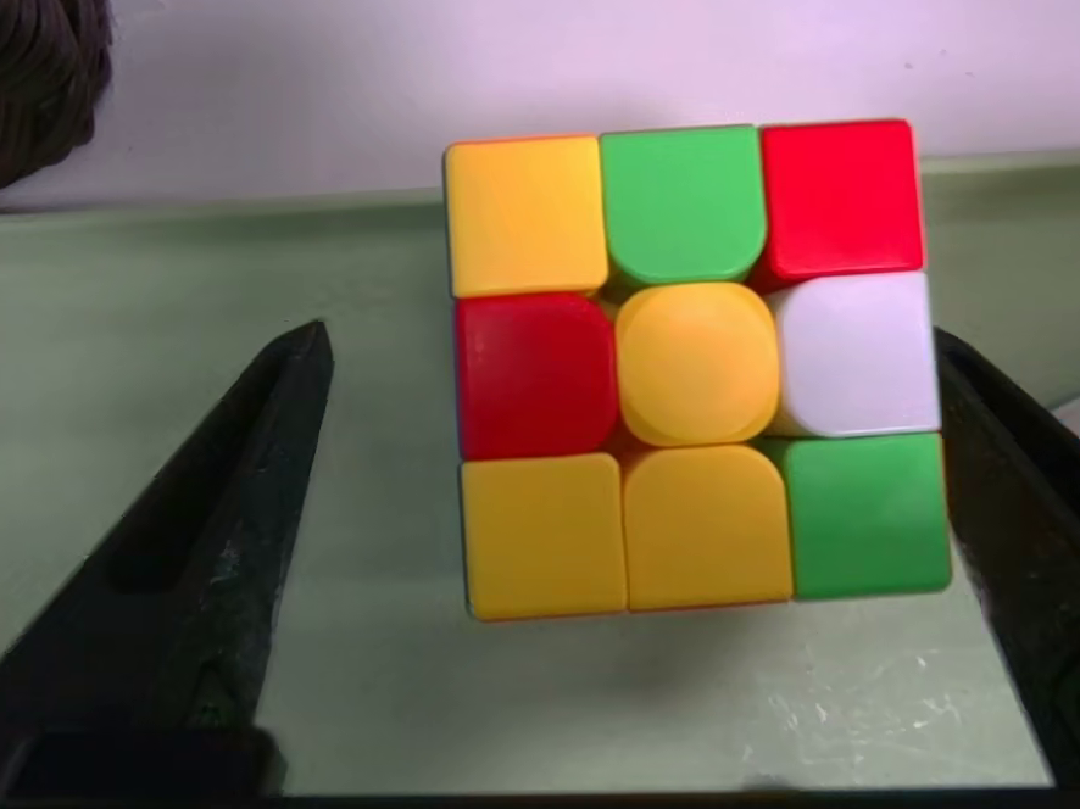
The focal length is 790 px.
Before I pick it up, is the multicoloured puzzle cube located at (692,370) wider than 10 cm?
no
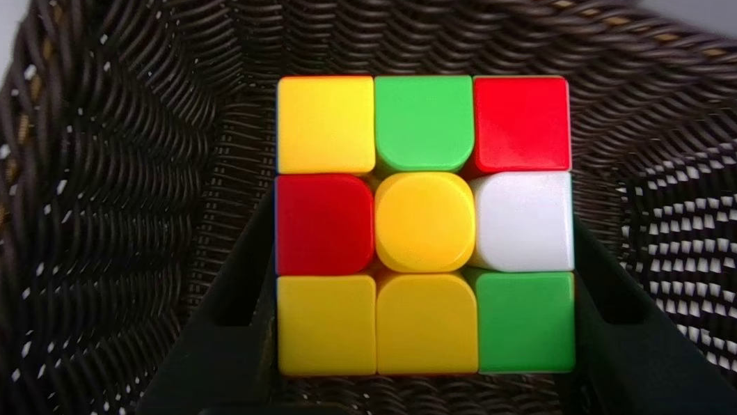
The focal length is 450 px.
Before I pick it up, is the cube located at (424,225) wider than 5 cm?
no
